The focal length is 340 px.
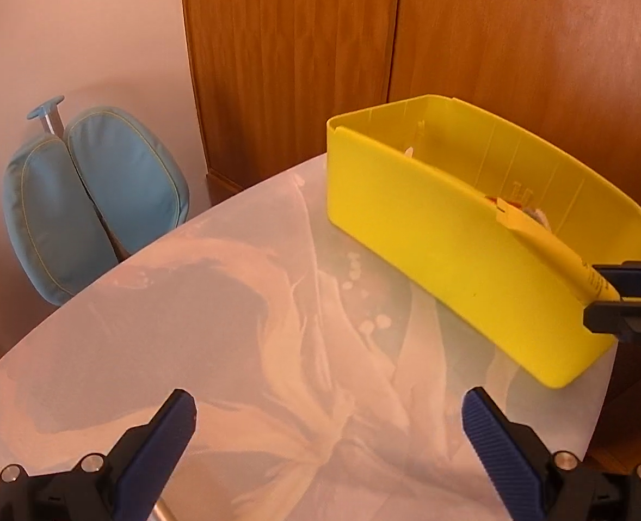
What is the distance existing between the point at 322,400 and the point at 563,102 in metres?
0.494

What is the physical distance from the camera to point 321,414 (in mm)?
232

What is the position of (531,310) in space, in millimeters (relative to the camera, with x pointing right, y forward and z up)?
(166, 222, -34)

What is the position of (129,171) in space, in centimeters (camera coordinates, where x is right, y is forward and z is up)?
(-42.0, 63.7, 20.8)

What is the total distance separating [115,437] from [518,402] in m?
0.342

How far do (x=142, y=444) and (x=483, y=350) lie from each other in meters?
0.281

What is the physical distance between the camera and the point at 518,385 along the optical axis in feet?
0.793

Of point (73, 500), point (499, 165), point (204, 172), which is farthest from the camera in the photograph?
point (204, 172)

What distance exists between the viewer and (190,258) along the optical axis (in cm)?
34.6

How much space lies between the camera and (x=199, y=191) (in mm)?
1252

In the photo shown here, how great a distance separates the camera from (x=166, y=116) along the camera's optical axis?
3.159ft

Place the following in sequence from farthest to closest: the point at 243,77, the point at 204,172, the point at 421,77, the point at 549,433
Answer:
the point at 204,172 → the point at 243,77 → the point at 421,77 → the point at 549,433

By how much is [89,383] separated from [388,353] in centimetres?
27.6

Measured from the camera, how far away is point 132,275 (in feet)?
1.081

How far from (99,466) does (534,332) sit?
0.944 ft

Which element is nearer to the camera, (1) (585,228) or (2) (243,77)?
(1) (585,228)

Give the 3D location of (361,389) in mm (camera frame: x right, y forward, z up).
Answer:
(32, 246, -100)

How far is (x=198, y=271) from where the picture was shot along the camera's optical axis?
13.12 inches

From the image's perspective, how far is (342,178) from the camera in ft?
1.087

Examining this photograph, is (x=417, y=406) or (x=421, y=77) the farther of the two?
(x=421, y=77)

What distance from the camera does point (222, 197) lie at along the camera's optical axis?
120.5cm

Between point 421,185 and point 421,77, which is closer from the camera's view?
point 421,185

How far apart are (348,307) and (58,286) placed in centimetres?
62.8
